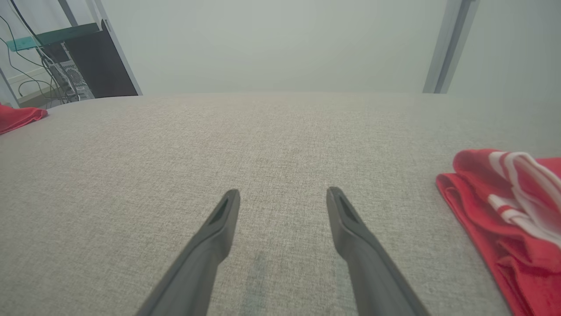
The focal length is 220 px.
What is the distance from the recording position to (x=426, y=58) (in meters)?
0.548

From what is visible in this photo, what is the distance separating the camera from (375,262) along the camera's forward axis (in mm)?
67

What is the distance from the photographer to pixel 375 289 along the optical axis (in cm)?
6.1

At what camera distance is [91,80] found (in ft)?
4.196

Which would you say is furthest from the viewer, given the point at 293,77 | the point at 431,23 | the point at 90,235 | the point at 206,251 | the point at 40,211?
the point at 293,77

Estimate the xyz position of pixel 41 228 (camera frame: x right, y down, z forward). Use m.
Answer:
(-0.194, 0.042, 0.168)

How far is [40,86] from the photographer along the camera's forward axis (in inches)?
74.75

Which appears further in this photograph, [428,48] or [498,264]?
[428,48]

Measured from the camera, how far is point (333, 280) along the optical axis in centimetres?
11.9

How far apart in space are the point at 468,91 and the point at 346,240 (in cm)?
73.9

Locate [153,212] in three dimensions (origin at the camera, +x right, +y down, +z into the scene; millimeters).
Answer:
(-98, 28, 167)

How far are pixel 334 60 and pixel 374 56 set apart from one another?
0.108m

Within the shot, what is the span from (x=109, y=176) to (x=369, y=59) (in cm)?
64.1

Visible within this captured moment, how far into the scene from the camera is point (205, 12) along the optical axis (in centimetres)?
60.4

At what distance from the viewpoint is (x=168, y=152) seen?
0.228 m

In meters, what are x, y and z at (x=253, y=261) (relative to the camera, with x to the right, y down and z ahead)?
(-0.016, 0.051, 0.131)

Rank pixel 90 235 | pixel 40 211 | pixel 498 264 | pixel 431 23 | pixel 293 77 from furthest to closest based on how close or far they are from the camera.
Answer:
pixel 293 77 → pixel 431 23 → pixel 40 211 → pixel 90 235 → pixel 498 264

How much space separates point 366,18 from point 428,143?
0.491 metres

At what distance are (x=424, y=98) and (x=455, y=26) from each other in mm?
388

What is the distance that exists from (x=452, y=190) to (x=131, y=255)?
0.735 ft

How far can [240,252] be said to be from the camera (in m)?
0.136

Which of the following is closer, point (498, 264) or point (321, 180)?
point (498, 264)

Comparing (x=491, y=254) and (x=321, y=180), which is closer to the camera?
(x=491, y=254)
